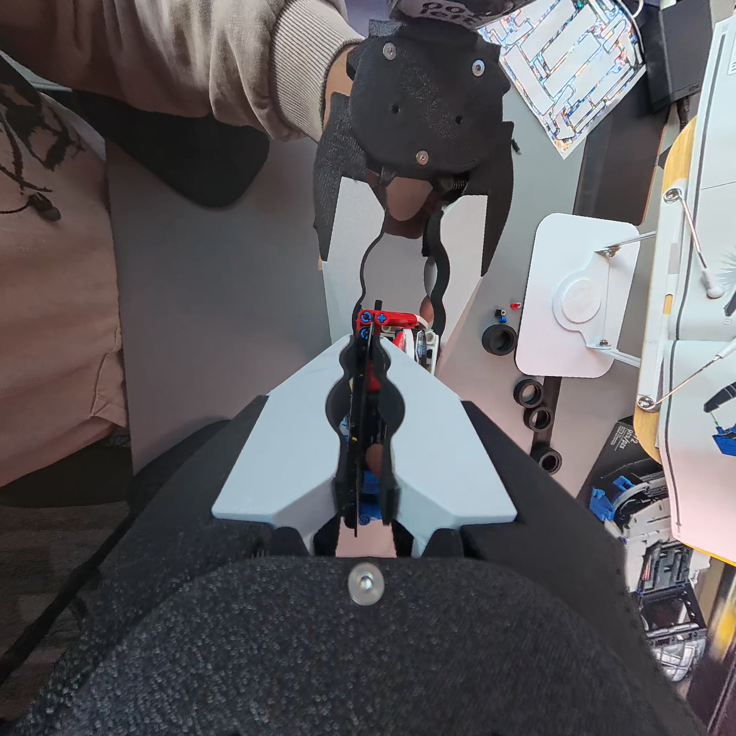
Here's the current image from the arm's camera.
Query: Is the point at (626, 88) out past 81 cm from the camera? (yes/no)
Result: No.
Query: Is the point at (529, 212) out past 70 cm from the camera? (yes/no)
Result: No.
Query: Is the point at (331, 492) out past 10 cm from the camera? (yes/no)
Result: No.
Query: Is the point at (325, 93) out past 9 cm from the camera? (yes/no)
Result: Yes.
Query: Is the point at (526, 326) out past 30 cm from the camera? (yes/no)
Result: Yes.
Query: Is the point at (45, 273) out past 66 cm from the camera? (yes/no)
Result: No.
